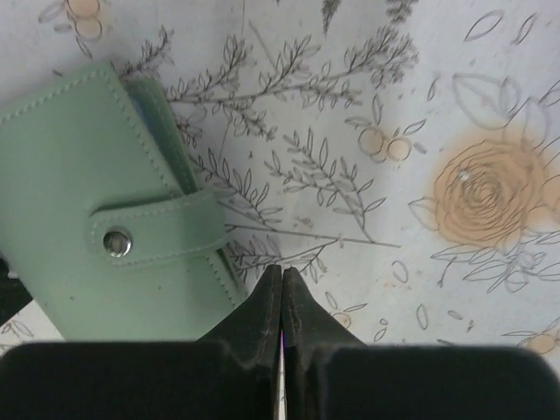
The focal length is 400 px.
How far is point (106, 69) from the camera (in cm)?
12.1
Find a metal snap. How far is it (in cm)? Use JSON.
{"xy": [116, 240], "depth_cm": 13.8}
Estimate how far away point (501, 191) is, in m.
0.148
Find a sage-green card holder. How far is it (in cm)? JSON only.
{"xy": [67, 171], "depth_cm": 13.0}
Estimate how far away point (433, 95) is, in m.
0.135
